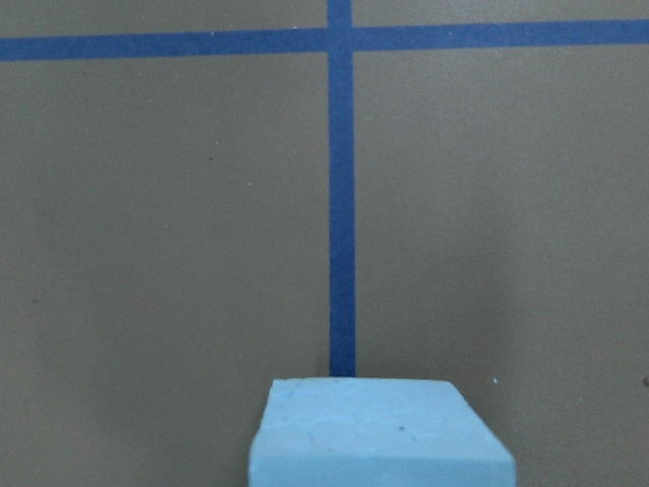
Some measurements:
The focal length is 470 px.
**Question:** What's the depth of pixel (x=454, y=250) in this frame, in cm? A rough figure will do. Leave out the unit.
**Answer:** 18

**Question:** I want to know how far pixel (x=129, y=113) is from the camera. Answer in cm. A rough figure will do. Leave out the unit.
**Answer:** 19

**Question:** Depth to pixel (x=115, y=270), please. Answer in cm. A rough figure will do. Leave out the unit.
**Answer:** 18

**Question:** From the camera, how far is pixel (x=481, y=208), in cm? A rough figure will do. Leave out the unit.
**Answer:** 18

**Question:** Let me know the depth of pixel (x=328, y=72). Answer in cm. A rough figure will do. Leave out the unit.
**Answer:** 19

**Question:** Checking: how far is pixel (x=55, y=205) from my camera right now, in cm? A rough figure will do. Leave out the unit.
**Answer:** 19

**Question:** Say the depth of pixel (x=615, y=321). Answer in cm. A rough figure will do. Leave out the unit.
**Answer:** 18

